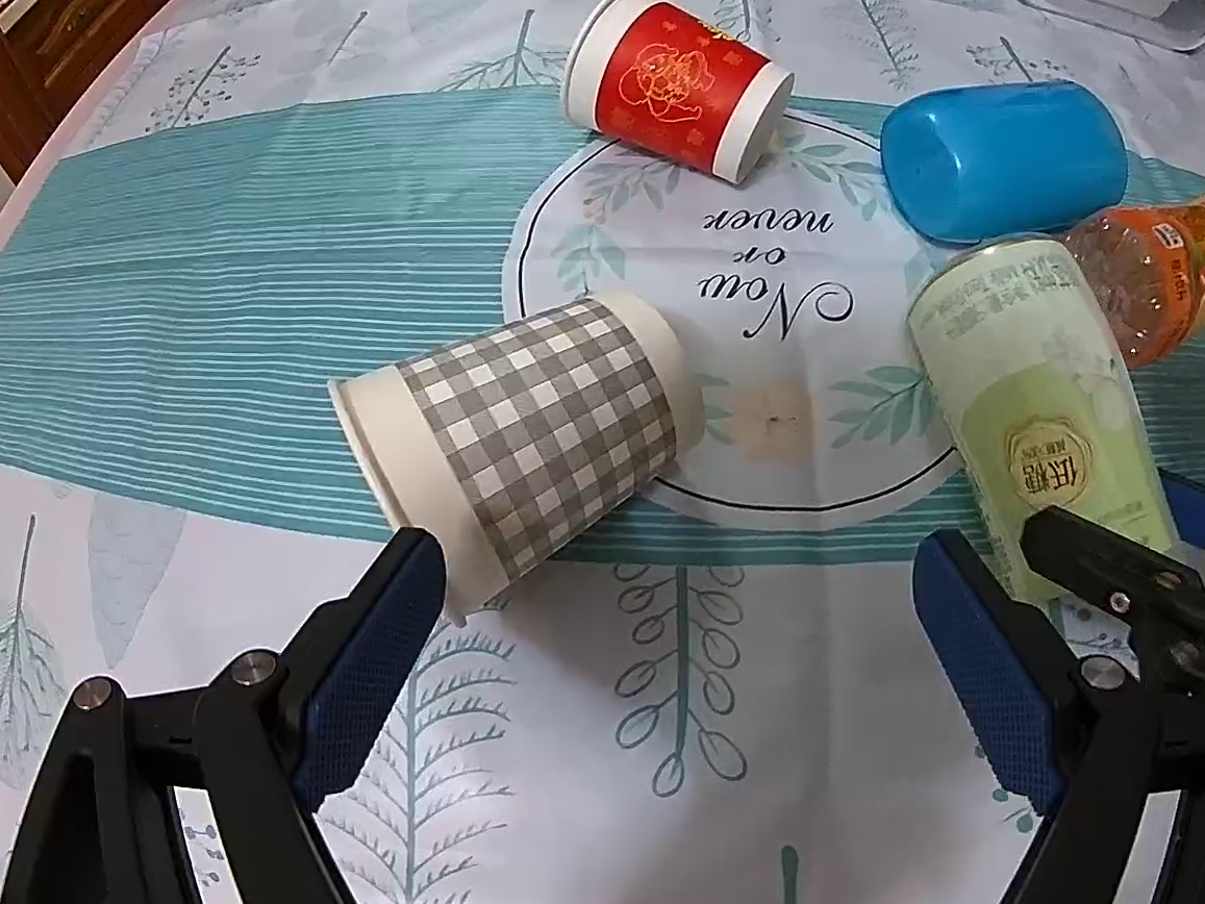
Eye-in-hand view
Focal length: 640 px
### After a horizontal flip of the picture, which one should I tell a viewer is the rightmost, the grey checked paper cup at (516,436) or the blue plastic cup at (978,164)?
The grey checked paper cup

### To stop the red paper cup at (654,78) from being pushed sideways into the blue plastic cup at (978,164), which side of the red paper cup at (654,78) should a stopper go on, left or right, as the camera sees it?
Right

